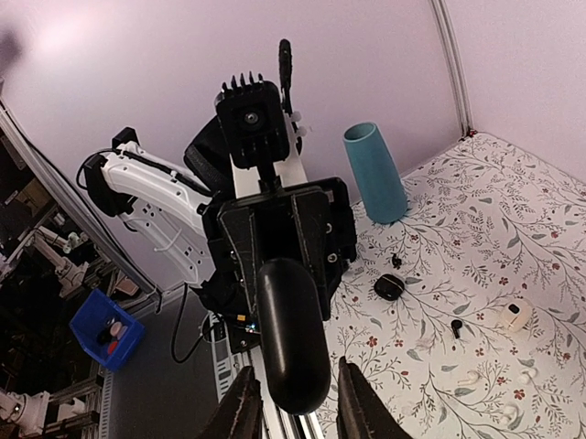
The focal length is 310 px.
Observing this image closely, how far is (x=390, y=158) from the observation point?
59.6 centimetres

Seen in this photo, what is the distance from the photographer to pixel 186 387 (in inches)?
21.86

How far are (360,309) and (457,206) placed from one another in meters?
0.308

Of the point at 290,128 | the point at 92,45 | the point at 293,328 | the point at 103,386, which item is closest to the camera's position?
the point at 293,328

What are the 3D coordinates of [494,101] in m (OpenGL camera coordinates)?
(0.514, 0.298, -0.649)

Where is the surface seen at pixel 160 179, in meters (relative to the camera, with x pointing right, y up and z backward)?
(-0.162, 0.047, -0.354)

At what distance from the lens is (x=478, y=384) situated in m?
0.346

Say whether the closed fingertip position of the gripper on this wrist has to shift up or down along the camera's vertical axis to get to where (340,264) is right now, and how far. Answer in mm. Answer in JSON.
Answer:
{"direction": "up", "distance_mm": 20}

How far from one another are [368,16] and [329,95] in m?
0.216

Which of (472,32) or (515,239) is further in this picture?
(472,32)

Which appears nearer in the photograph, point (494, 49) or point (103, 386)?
point (494, 49)

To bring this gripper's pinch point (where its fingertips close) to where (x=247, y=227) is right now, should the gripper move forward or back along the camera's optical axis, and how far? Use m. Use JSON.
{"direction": "forward", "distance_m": 0.084}

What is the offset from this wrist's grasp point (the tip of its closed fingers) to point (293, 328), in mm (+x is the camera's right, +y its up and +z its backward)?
(-2, 9, -23)

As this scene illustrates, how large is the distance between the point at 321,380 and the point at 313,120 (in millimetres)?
661

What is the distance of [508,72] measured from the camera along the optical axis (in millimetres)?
548

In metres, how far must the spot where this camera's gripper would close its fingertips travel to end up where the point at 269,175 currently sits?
0.136

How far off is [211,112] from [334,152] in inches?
12.28

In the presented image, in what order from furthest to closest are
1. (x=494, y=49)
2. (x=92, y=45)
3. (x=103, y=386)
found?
(x=103, y=386) → (x=494, y=49) → (x=92, y=45)

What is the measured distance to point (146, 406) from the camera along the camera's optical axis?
548mm

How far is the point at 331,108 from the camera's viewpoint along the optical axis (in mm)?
696

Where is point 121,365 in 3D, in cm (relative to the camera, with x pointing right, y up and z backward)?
(-44.8, -38.2, -66.3)

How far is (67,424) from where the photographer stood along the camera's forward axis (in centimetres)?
55.3

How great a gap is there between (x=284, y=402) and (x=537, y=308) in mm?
477

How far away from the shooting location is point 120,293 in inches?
36.18

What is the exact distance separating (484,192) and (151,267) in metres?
0.851

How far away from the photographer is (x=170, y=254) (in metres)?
0.489

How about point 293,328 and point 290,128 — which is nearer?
point 293,328
